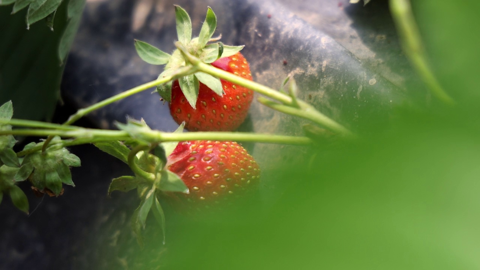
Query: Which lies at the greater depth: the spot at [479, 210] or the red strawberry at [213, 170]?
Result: the red strawberry at [213, 170]
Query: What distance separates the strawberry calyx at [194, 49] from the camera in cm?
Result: 20.5 cm
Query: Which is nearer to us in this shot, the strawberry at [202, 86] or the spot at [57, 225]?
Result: the strawberry at [202, 86]
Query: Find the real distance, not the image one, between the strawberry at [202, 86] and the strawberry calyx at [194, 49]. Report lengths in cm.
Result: 1.5 cm
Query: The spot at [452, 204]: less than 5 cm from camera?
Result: no
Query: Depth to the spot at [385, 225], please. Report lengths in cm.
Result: 9.0 cm
